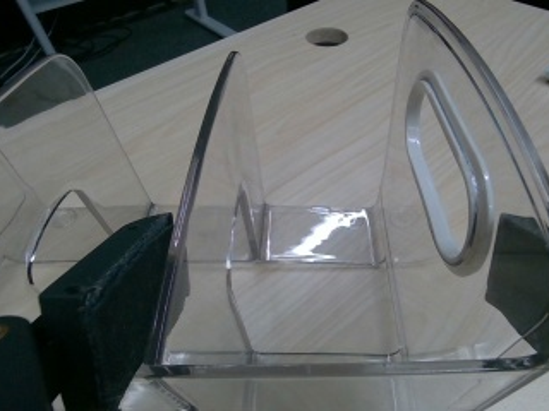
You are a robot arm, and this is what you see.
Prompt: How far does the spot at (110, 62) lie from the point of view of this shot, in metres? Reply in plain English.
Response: The spot at (110, 62) appears at a camera distance of 1.785 m.

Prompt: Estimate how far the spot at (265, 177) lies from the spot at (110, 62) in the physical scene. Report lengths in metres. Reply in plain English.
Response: Taking depth into account, the spot at (110, 62) and the spot at (265, 177) are 1.792 m apart.

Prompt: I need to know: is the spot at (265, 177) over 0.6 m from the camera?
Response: no

